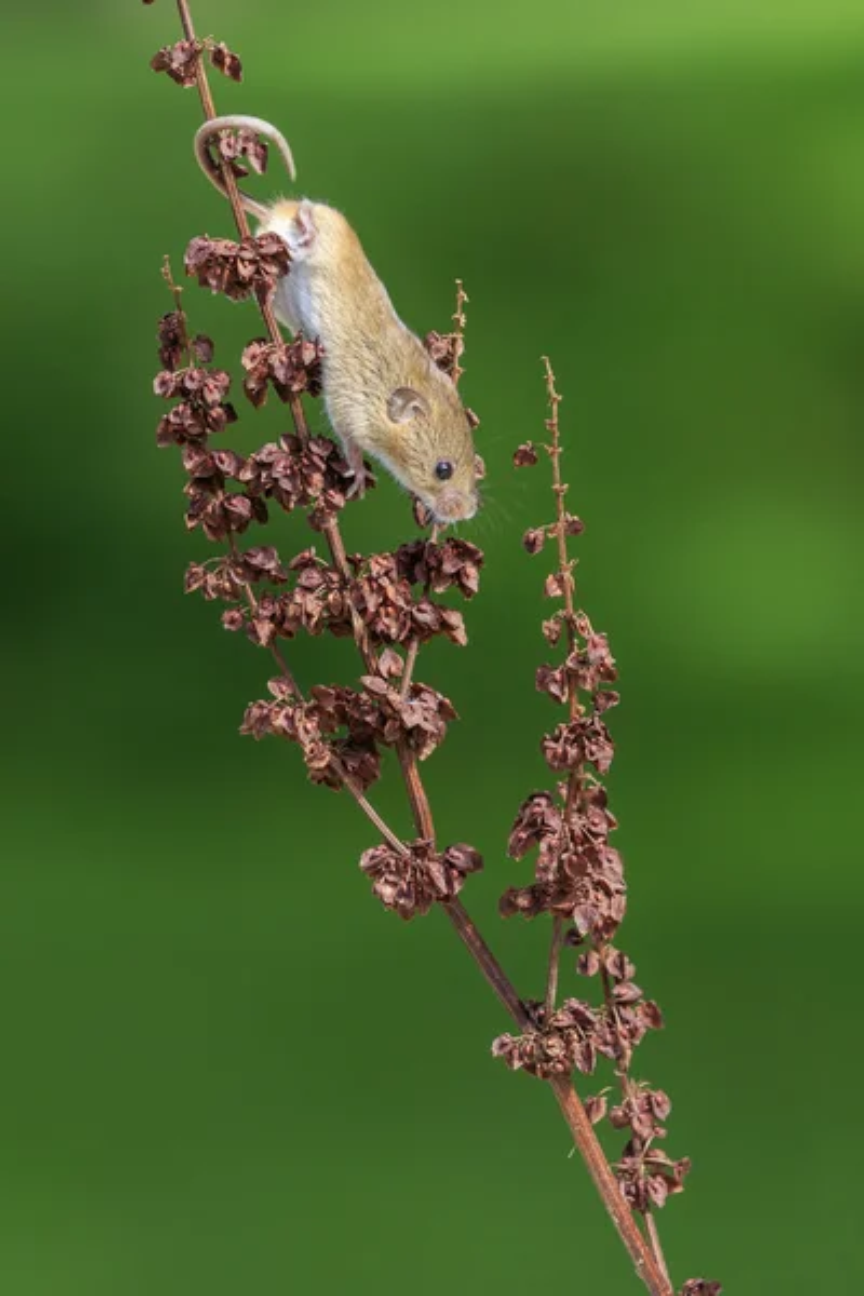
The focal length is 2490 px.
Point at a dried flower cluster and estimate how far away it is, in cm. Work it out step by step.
Pixel: (417, 875)
Endpoints: (372, 882), (480, 867)
Size in pixels = sqrt((480 - 372)^2 + (882 - 867)^2) = 109 px
True size ≈ 1.5 cm
Depth = focal length * true size / size in pixels = 2490 * 1.5 / 109 = 34.3 cm
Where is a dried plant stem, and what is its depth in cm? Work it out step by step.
Pixel: (569, 636)
Endpoints: (543, 357), (549, 1011)
Size in pixels = sqrt((549 - 543)^2 + (1011 - 357)^2) = 654 px
True size ≈ 9.3 cm
Depth = focal length * true size / size in pixels = 2490 * 9.3 / 654 = 35.4 cm
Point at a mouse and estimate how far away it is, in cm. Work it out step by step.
Pixel: (363, 344)
Endpoints: (225, 119), (463, 517)
Size in pixels = sqrt((463 - 225)^2 + (517 - 119)^2) = 464 px
True size ≈ 8.0 cm
Depth = focal length * true size / size in pixels = 2490 * 8.0 / 464 = 42.9 cm
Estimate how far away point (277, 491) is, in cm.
35.1
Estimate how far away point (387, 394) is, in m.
0.42
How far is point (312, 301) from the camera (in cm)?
43.3
